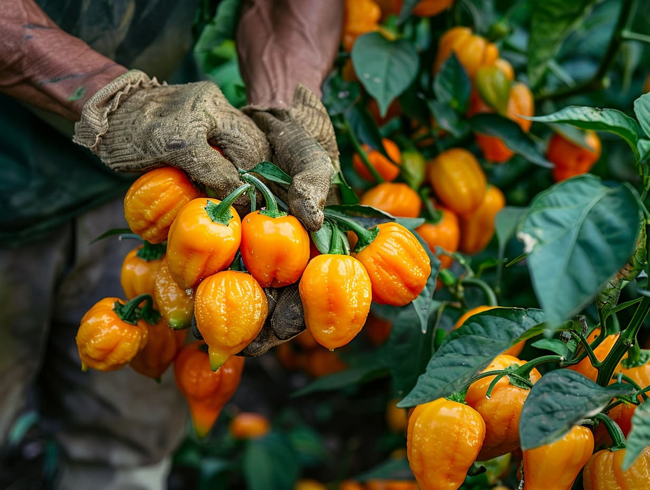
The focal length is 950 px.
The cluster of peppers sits 60.6 centimeters from the camera.
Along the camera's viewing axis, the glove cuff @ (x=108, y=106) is 69.5 centimeters out.
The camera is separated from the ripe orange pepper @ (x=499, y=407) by 61.3 centimeters.
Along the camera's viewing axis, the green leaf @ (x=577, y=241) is 52.4 centimeters out.
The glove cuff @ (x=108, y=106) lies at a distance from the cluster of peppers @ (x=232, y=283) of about 18.4 centimeters.
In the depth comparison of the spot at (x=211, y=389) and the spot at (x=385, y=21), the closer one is the spot at (x=211, y=389).
